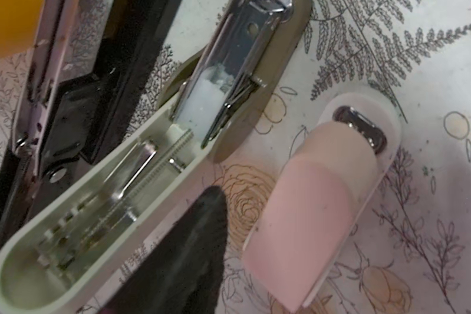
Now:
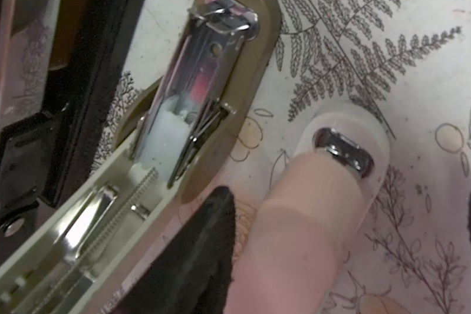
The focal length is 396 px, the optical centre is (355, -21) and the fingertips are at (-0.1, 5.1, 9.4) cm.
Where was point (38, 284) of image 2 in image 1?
[89, 215]
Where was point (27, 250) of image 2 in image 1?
[82, 185]
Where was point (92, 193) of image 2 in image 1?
[136, 145]
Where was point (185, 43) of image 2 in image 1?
[227, 20]
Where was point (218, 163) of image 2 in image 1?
[244, 133]
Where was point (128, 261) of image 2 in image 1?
[159, 213]
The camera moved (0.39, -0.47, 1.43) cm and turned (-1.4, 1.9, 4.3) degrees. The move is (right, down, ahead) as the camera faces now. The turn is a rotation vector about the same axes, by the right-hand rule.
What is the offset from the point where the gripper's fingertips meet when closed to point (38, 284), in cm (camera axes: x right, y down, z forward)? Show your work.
Match in image 1: (89, 215)
Lens distortion: small
With the camera's turn undone = (89, 215) rotated by (1.4, -1.9, -4.3) degrees = (92, 227)
Disparity in y = 227 - 284 = -57 px
Pixels from centre = 227 - (-21) = 248 px
Depth = (focal length × move down - pixels from centre × move ahead) / disparity = (396 × (-0.47) - 248 × 1.43) / (-57) = (-186.12 - 354.64) / (-57) = -540.76 / (-57) = 9.5 cm
Right of the camera ≈ -7.6 cm
Down from the camera ≈ 6.9 cm
Offset = (right, down, depth) - fingertips = (-7.6, 6.9, 9.5) - (-0.1, 5.1, 9.4) = (-7.5, 1.8, 0.1) cm
Between the fingers? no
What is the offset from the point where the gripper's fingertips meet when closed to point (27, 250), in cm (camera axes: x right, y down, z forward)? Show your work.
Match in image 1: (82, 185)
Lens distortion: small
With the camera's turn undone = (82, 185) rotated by (1.4, -1.9, -4.3) degrees = (82, 198)
Disparity in x = 82 - 27 = 55 px
Pixels from centre = 82 - 355 = -273 px
Depth = (focal length × move right - pixels from centre × move ahead) / disparity = (396 × 0.39 - (-273) × 1.43) / 55 = (154.44 - (-390.39)) / 55 = 544.83 / 55 = 9.9 cm
Right of the camera ≈ -8.2 cm
Down from the camera ≈ 6.3 cm
Offset = (right, down, depth) - fingertips = (-8.2, 6.3, 9.9) - (-0.1, 5.1, 9.4) = (-8.1, 1.2, 0.5) cm
Between the fingers? no
